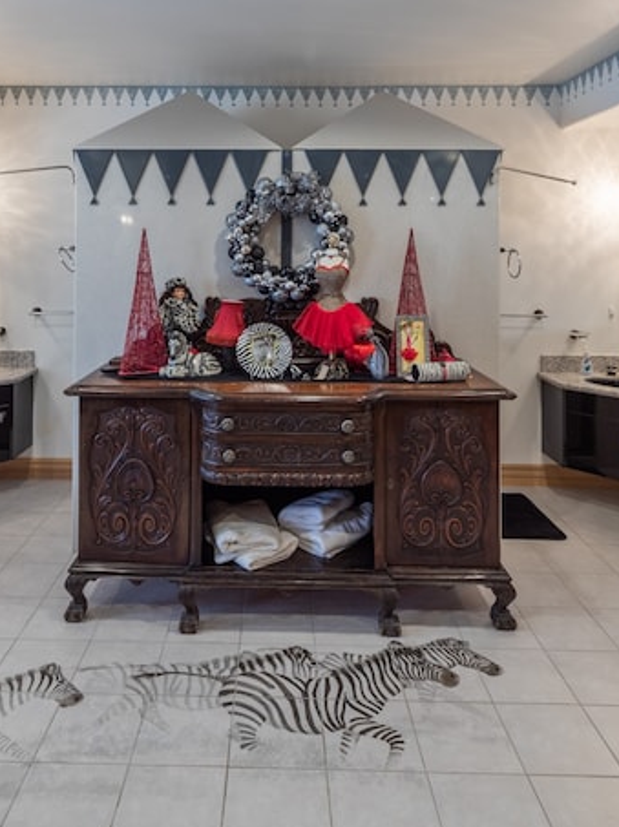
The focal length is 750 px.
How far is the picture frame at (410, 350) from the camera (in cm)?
345.1
